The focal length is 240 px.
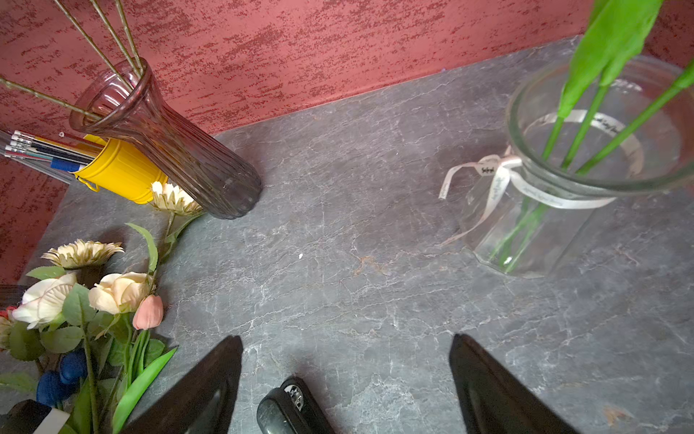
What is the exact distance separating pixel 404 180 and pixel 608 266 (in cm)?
23.4

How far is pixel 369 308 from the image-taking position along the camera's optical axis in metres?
0.301

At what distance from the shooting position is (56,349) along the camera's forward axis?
0.361m

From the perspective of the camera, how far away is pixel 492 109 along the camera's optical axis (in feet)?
1.197

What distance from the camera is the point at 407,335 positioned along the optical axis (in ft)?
0.912

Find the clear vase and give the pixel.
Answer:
[564,188]

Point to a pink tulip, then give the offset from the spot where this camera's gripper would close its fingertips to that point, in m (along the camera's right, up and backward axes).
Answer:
(147, 312), offset (-0.281, -0.084, -0.255)

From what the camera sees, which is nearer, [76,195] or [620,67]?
[620,67]

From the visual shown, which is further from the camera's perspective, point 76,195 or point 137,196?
point 76,195

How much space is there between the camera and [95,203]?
0.558 metres

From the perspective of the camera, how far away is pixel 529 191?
0.168 metres

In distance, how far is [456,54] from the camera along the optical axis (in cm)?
42.7

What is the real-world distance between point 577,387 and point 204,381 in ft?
1.035

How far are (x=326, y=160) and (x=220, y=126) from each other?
0.293 m

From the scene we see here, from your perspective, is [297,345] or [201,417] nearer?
[201,417]

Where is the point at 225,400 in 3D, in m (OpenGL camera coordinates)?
(-0.041, -0.061, -0.085)

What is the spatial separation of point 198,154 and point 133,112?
81 mm

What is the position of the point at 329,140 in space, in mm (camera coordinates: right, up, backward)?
(-24, 119, -432)

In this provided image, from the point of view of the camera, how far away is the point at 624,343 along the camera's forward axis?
0.742 ft
